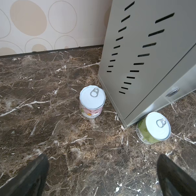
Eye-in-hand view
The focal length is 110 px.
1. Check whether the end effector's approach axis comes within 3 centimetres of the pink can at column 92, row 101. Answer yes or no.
no
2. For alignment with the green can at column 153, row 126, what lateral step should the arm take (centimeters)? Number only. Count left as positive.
-14.3
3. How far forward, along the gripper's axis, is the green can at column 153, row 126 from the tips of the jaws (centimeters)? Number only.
17.5
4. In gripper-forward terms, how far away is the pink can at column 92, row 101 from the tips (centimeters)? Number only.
20.6
